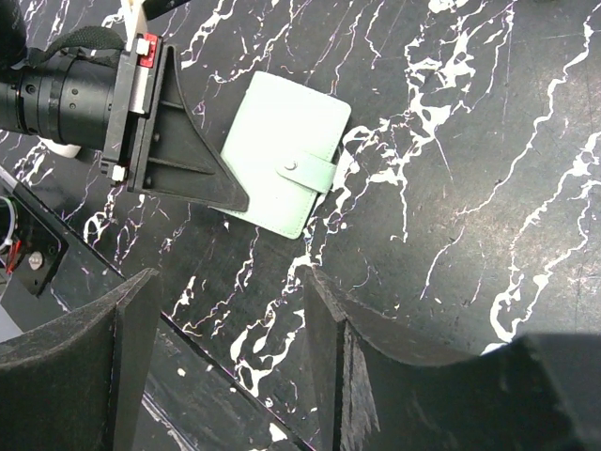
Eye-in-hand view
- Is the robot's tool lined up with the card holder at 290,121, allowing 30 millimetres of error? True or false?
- False.
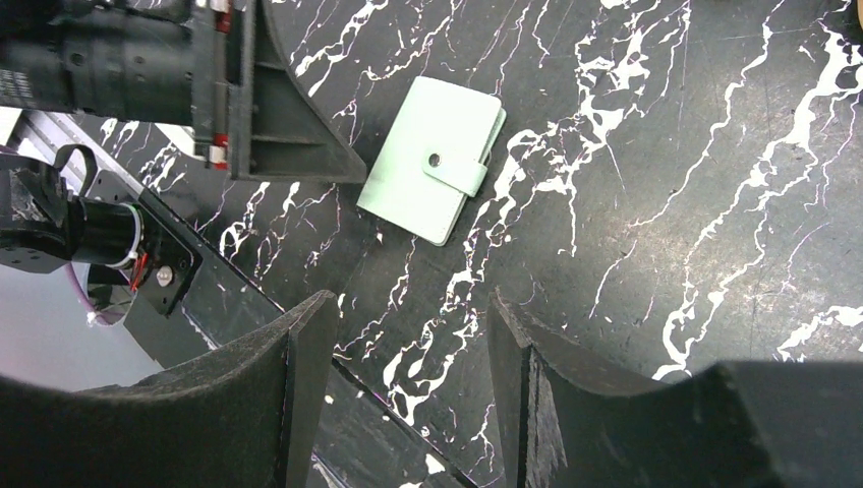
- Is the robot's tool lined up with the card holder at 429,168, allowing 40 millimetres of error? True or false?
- False.
